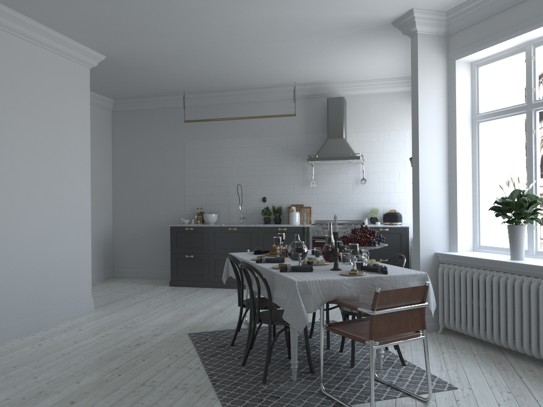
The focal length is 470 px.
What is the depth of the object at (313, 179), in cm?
780.2
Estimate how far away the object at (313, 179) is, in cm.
783.4
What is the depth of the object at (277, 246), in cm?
440.5
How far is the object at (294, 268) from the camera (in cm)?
360.3
